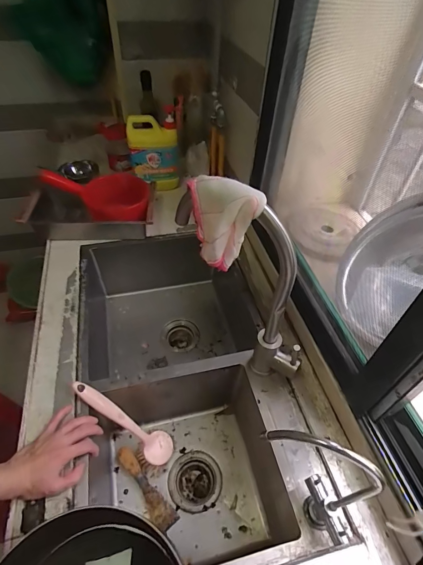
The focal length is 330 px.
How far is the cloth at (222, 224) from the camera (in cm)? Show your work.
Edges: (225, 177), (225, 271)
Physical size across the line of sight ≈ 13.9 cm
Size in pixels = 271 - 177 = 94 px
Depth = focal length × physical size / size in pixels = 330 × 13.9 / 94 = 48.8 cm
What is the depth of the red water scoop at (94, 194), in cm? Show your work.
Edges: (41, 180), (149, 184)
Physical size across the line of sight ≈ 30.9 cm
Size in pixels = √((149 - 41)² + (184 - 180)²) = 108 px
Depth = focal length × physical size / size in pixels = 330 × 30.9 / 108 = 94.4 cm
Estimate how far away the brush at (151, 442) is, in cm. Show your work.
Edges: (77, 381), (165, 464)
Physical size across the line of sight ≈ 24.0 cm
Size in pixels = √((165 - 77)² + (464 - 381)²) = 121 px
Depth = focal length × physical size / size in pixels = 330 × 24.0 / 121 = 65.5 cm
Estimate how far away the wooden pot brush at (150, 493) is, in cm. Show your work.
Edges: (117, 452), (171, 527)
Physical size across the line of sight ≈ 18.5 cm
Size in pixels = √((171 - 117)² + (527 - 452)²) = 92 px
Depth = focal length × physical size / size in pixels = 330 × 18.5 / 92 = 66.4 cm
